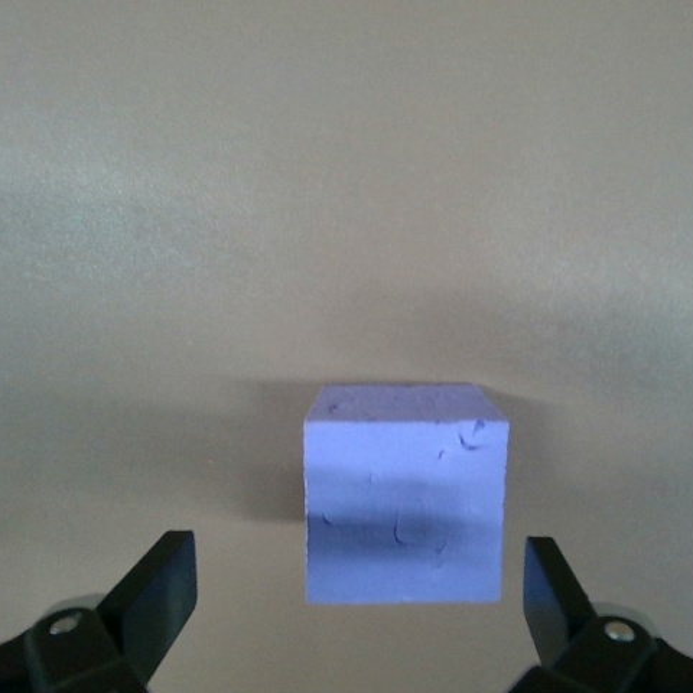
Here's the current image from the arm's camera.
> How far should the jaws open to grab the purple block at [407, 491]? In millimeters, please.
61
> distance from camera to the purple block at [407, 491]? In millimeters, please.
172
